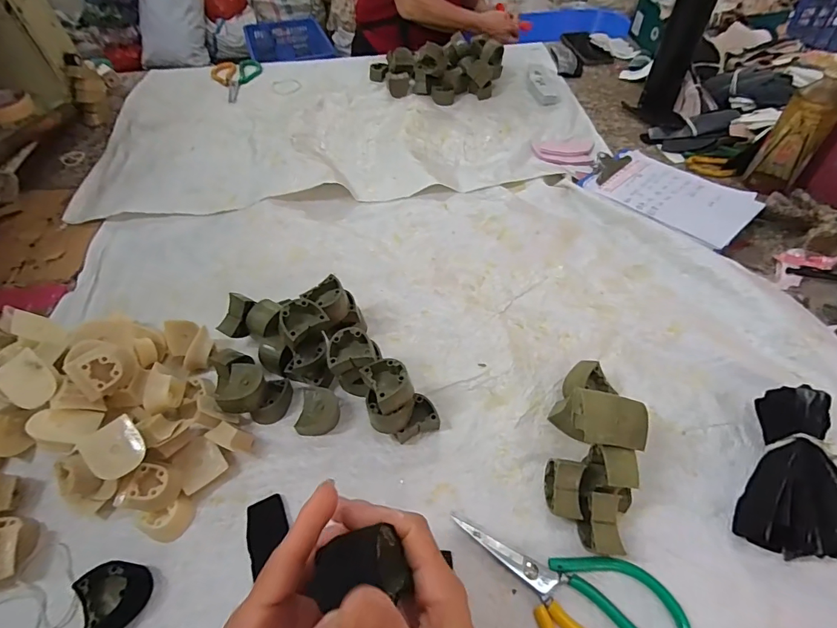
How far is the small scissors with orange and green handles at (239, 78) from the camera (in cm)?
95.4
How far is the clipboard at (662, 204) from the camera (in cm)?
63.8
